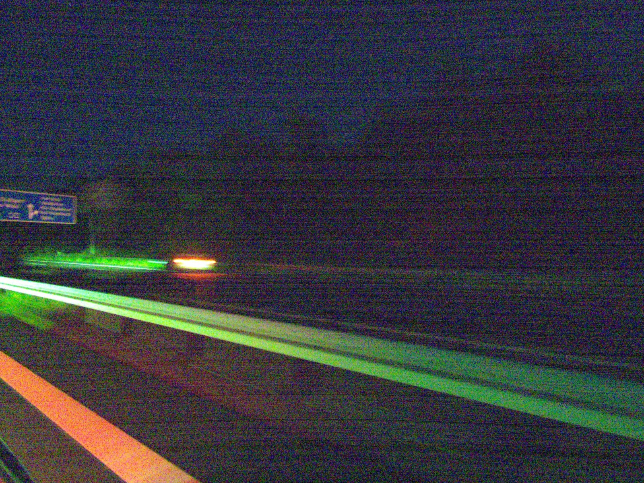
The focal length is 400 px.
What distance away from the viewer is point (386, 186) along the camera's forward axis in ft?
97.4

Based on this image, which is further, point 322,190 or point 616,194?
point 322,190

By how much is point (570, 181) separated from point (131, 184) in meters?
55.4

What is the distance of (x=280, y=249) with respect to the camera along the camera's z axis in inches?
1503

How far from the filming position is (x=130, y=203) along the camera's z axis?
5444 centimetres

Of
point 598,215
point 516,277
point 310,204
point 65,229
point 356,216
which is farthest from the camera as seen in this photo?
point 65,229

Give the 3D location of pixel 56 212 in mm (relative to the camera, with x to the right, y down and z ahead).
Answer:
(-38034, -4067, 56275)

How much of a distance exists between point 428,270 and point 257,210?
66.3 feet

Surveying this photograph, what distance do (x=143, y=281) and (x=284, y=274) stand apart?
20.0m

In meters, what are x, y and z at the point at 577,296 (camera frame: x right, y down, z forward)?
(9.68, 2.03, 15.58)

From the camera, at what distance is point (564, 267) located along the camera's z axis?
73.3 ft

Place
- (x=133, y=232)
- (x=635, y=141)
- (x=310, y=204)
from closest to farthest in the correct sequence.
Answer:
(x=635, y=141) < (x=310, y=204) < (x=133, y=232)

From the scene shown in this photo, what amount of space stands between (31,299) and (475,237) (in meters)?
23.3

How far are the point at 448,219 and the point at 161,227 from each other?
123 ft

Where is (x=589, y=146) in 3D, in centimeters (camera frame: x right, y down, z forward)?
(1427, -491, 2191)

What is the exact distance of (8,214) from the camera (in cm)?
5183

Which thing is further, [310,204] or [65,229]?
[65,229]

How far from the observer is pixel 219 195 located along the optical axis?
4167 cm

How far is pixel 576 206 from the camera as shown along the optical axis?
22809mm

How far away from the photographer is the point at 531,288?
64.6 ft

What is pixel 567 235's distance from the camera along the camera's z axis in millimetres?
23141

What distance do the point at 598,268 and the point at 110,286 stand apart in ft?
73.0

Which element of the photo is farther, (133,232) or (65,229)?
(65,229)
